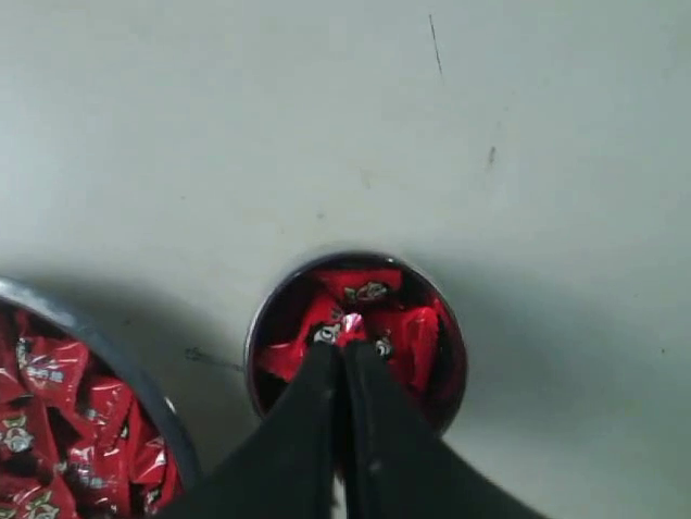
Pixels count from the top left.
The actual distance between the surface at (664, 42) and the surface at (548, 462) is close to 19.9 cm.
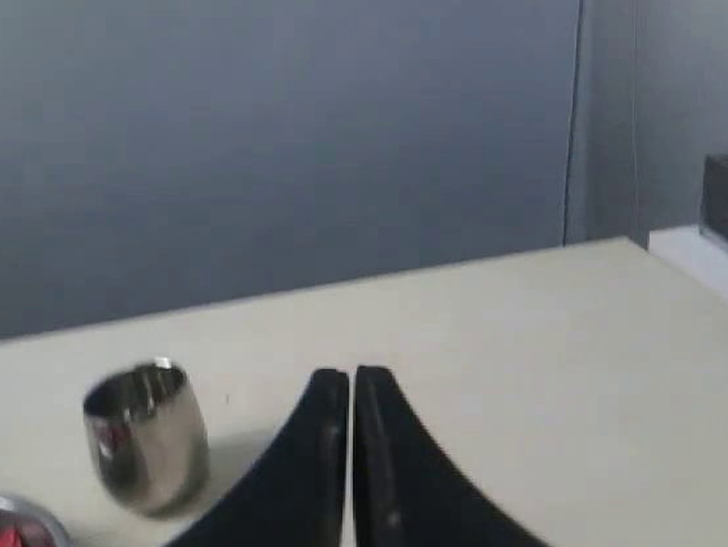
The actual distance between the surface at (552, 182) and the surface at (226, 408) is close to 65.4 cm.
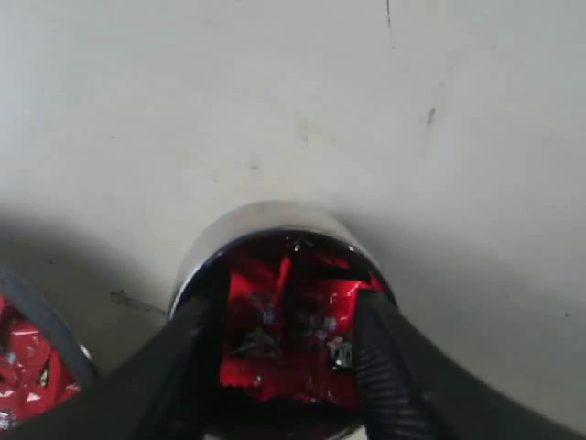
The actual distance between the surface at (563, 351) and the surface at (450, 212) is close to 9.0 cm.
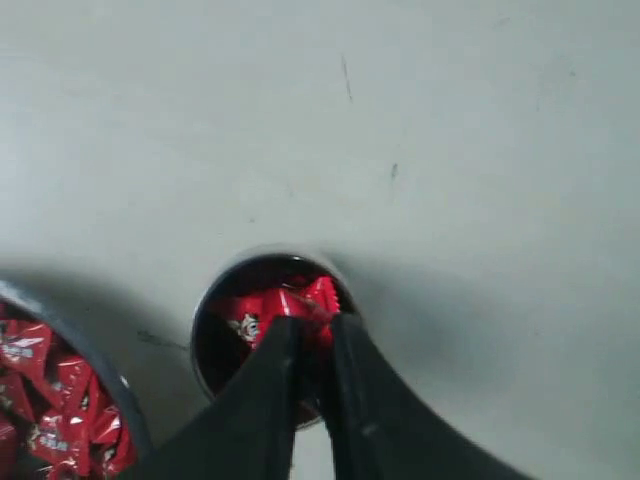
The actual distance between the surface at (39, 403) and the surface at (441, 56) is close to 27.3 cm.
